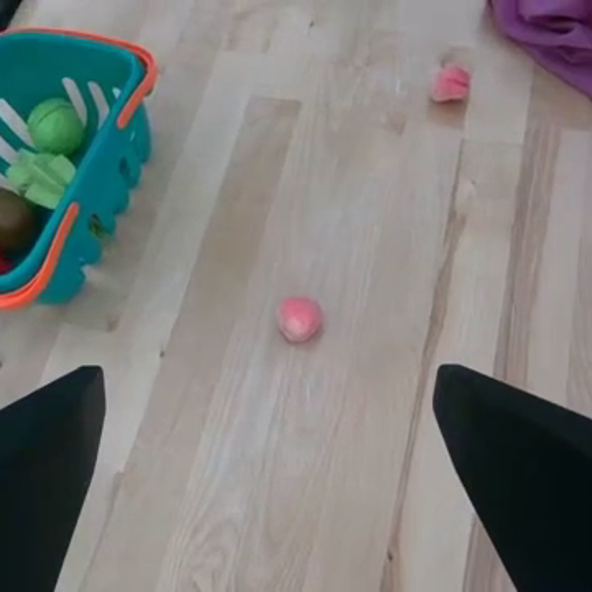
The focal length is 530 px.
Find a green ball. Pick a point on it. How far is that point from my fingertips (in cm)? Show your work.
Where the fingertips would meet: at (275, 394), depth ≈ 11.0 cm
Green ball: at (55, 125), depth ≈ 46.7 cm
Forward = object depth - fingertip depth = 46.7 - 11.0 = 35.7 cm
Right of the fingertips ≈ -16.0 cm
Down from the fingertips ≈ -17.3 cm
Straight-line distance = √(forward² + right² + down²) = √(35.7² + (-16.0)² + (-17.3)²) = 42.8 cm
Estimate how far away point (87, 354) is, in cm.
42.6
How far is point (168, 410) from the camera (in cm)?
39.9
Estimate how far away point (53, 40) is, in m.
0.432
